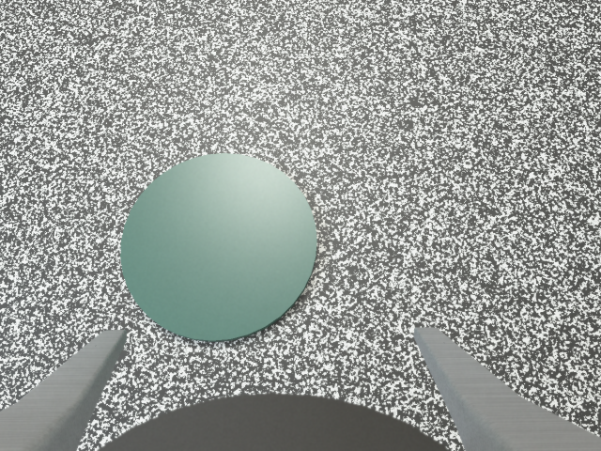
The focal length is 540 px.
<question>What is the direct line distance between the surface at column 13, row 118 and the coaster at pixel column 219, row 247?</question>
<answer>0.132 m</answer>
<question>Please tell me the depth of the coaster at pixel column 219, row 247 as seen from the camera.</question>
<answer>0.243 m</answer>
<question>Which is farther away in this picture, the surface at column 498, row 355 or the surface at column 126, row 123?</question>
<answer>the surface at column 126, row 123</answer>
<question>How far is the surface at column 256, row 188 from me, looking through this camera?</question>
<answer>0.253 m</answer>
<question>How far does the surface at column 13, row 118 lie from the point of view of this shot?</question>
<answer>0.275 m</answer>
